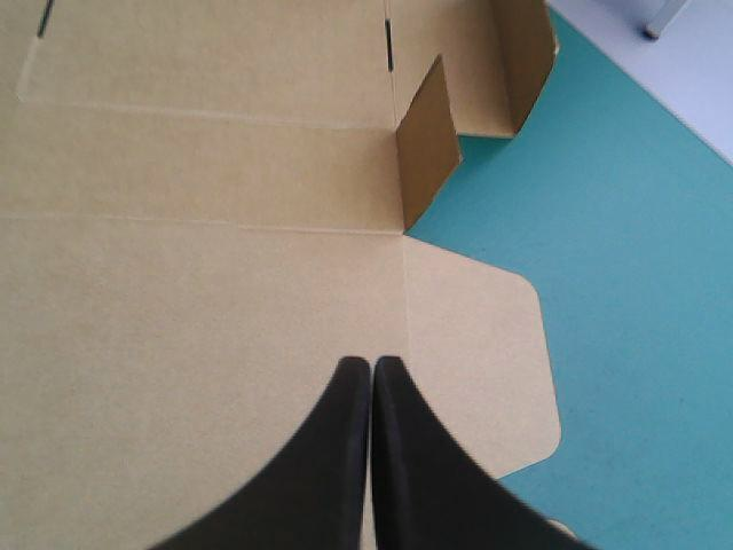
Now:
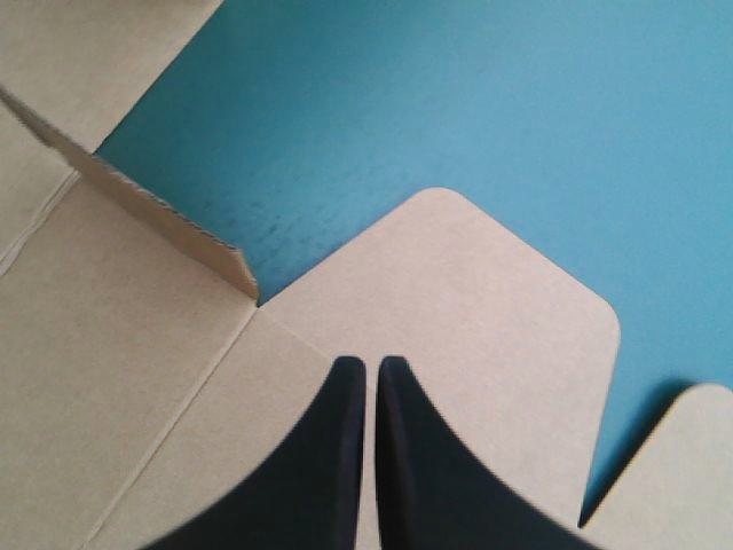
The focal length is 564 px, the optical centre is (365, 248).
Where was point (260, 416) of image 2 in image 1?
[351, 305]
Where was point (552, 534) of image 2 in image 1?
on the gripper
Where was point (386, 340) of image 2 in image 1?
[437, 280]
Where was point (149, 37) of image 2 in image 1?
[327, 93]
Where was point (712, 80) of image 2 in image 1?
[653, 183]
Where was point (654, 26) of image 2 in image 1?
[617, 148]
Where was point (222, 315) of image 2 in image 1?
[339, 241]
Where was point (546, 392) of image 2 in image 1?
[538, 337]
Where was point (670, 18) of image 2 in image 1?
[627, 146]
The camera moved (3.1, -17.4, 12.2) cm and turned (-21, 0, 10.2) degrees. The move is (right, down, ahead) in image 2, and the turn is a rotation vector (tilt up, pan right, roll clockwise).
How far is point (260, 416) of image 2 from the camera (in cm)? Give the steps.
Match in image 1: (351, 305)
Lens distortion: small
Corrected for the turn = (351, 305) rotated by (21, 0, -10.2) degrees = (342, 97)
Disparity in y = 97 - 416 = -319 px
Pixels from centre = 97 - 248 = -151 px
Depth = (focal length · move down - pixels from centre · move ahead) / disparity = (564 · (-17.4) - (-151) · 12.2) / (-319) = (-9813.6 - (-1842.2)) / (-319) = -7971.4 / (-319) = 25.0 cm
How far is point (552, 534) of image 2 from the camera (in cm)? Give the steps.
Match in image 1: it moves with the camera, so can't triangulate
Estimated depth ≈ 6.2 cm
